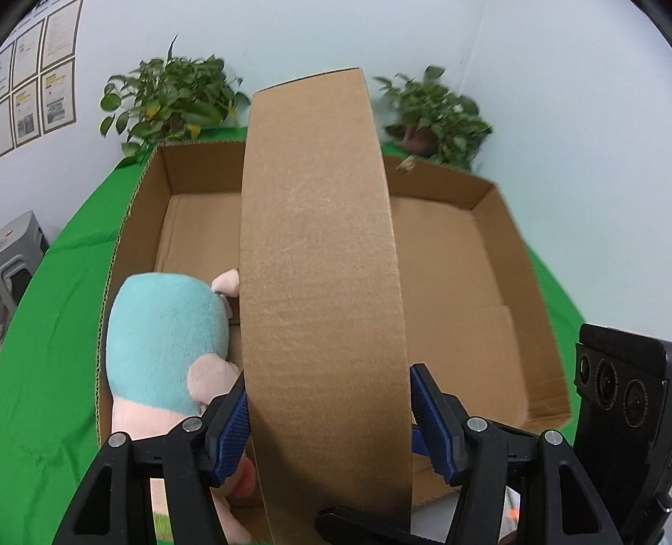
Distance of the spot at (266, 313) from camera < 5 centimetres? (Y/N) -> N
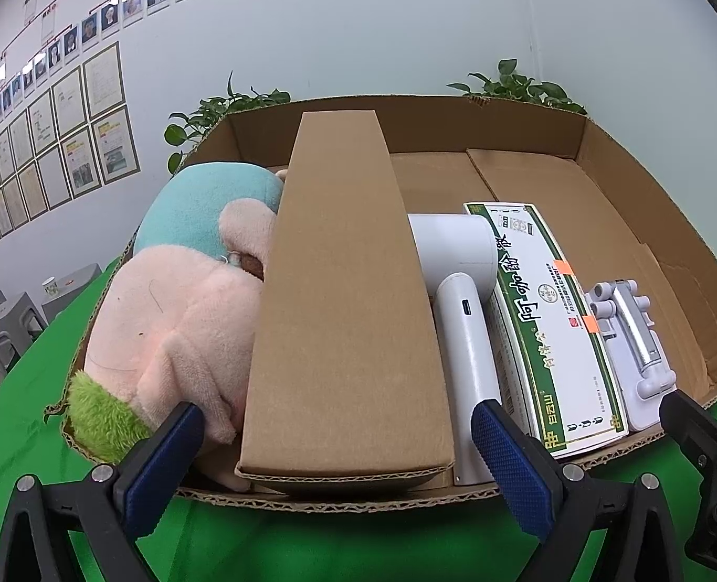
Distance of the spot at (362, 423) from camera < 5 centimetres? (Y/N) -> N
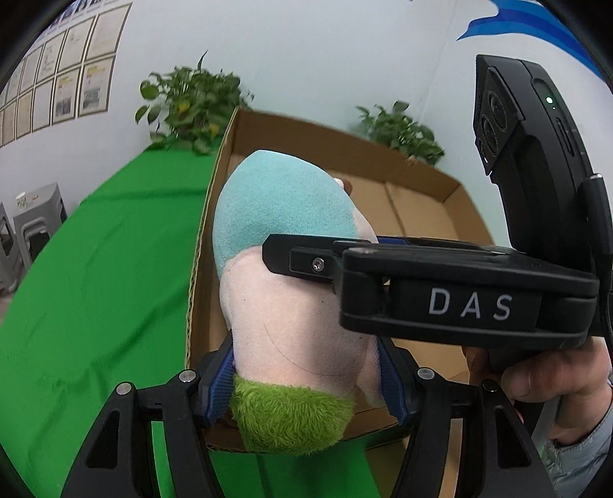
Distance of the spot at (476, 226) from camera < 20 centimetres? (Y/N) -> N
